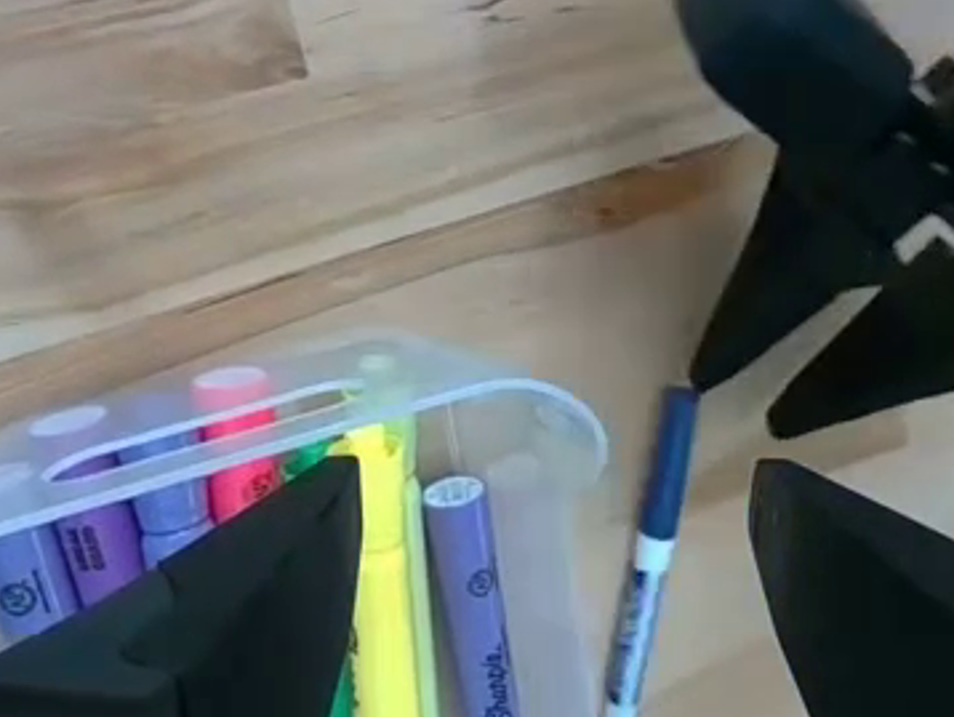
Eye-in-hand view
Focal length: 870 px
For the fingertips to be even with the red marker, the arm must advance 94 mm.
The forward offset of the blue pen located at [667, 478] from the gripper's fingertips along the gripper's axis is 145 mm.
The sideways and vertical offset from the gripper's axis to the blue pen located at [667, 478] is 44 mm to the right and 73 mm down.
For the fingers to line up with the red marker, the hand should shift 73 mm to the left.
